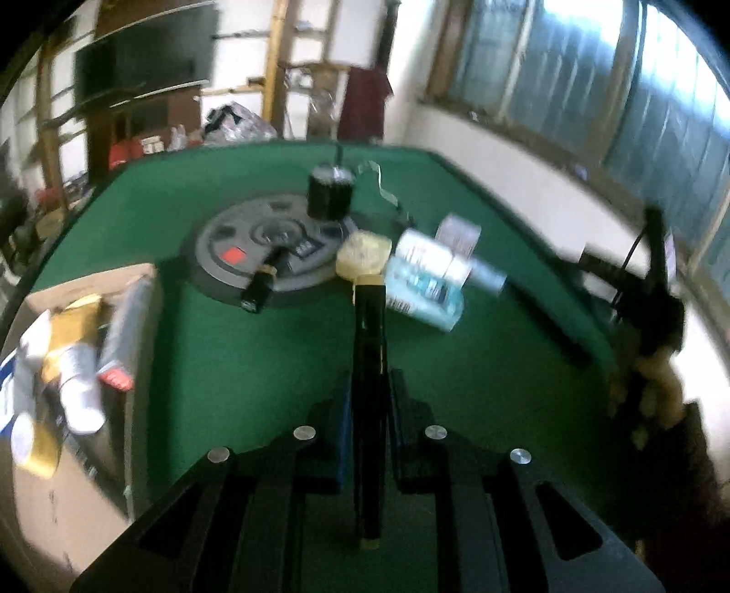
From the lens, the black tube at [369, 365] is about 11.3 cm away.
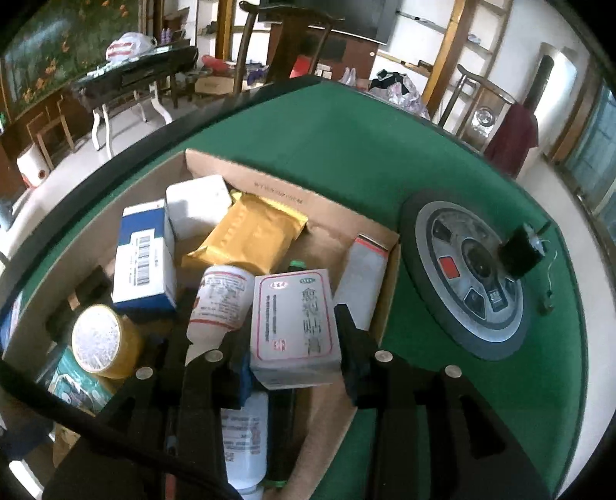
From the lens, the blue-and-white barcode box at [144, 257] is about 11.9 cm away.
